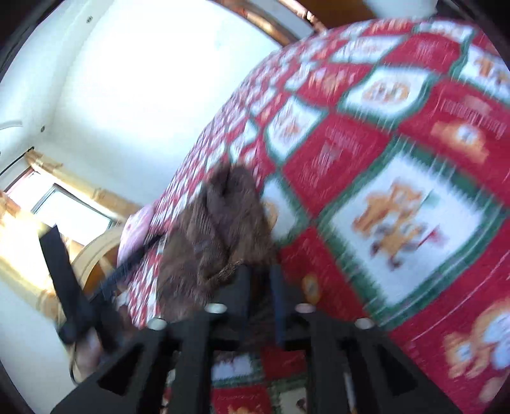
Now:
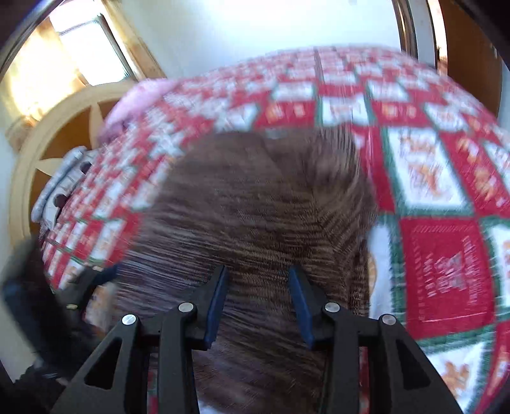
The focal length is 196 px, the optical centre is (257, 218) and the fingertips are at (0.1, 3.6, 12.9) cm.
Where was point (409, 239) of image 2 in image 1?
[290, 172]
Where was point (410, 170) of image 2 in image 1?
[280, 137]
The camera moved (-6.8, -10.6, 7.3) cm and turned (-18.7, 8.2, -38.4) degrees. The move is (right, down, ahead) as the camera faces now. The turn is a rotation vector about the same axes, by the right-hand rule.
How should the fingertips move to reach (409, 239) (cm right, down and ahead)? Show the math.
In image 1: (290, 172)
Lens distortion: too large to triangulate
Depth by eye ≈ 12.2 cm
Right of the camera ≈ 12.2 cm
Down from the camera ≈ 1.7 cm
From the fingertips = (right, down, depth) − fingertips = (12.2, 1.7, 12.2) − (0.1, 3.6, 12.9) = (12.1, -1.9, -0.7) cm
Would closing now pinch that exact spot? no
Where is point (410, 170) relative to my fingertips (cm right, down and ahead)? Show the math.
In image 1: (280, 137)
Lens distortion: too large to triangulate
Depth by eye ≈ 15.5 cm
Right of the camera ≈ 16.1 cm
Down from the camera ≈ -5.1 cm
From the fingertips = (right, down, depth) − fingertips = (16.1, -5.1, 15.5) − (0.1, 3.6, 12.9) = (16.0, -8.7, 2.6) cm
Would closing now pinch that exact spot? no
